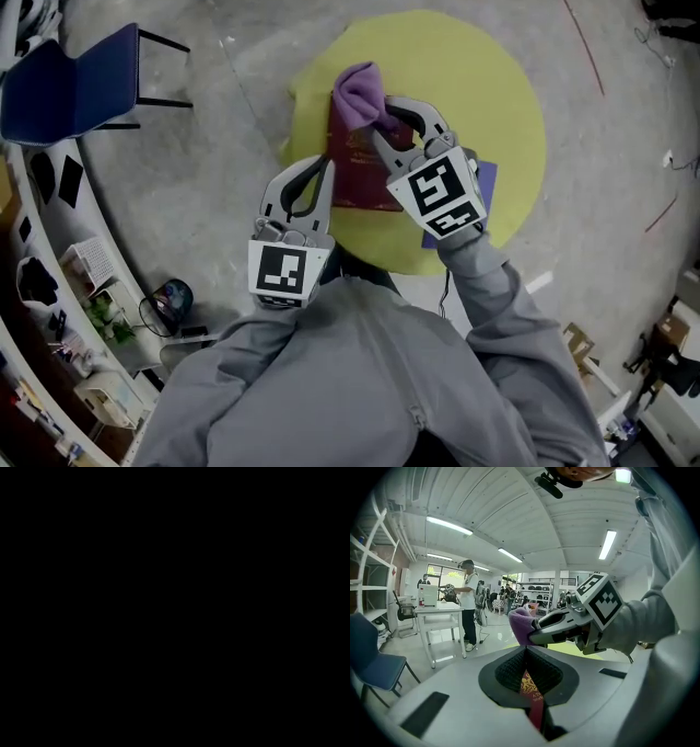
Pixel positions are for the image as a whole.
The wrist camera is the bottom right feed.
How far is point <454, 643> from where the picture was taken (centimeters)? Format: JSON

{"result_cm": 128.9}

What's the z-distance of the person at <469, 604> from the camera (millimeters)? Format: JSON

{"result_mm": 1249}

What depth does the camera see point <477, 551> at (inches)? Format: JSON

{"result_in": 118.9}

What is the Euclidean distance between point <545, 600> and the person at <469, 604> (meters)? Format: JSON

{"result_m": 3.241}

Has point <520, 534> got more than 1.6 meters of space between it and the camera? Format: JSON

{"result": true}

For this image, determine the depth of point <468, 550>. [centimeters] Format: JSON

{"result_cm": 284.7}

